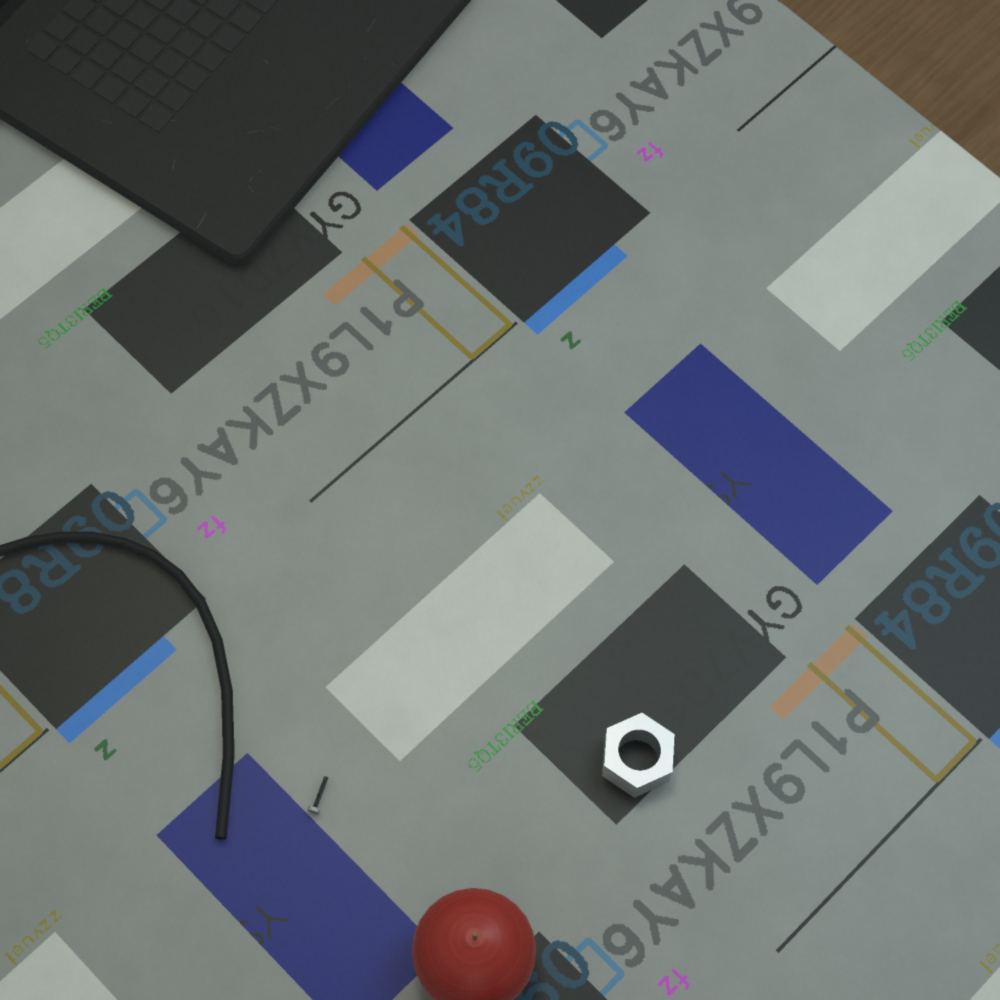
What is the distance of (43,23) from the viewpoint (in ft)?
4.717

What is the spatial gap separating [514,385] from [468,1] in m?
0.288

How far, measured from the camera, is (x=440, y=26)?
1.446 m

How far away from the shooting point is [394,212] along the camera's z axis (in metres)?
1.400

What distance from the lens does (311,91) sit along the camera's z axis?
4.663 feet

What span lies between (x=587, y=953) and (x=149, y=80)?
0.631 meters

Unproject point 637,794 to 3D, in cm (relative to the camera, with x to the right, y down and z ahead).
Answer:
(7.8, 16.8, 124.2)

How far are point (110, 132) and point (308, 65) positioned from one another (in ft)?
0.448

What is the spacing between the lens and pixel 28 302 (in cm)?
136.7

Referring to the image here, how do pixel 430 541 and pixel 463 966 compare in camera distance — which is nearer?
pixel 463 966

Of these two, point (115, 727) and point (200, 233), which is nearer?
point (115, 727)

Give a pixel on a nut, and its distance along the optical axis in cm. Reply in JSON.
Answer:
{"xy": [646, 734], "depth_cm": 124.7}

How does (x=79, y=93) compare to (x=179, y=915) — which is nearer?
(x=179, y=915)

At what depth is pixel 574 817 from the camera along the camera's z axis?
48.84 inches

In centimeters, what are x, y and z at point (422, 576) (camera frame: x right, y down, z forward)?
(-4.6, 4.6, 129.8)

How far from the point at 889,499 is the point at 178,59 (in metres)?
0.542

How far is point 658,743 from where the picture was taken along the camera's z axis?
4.074ft

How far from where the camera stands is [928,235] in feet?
4.600
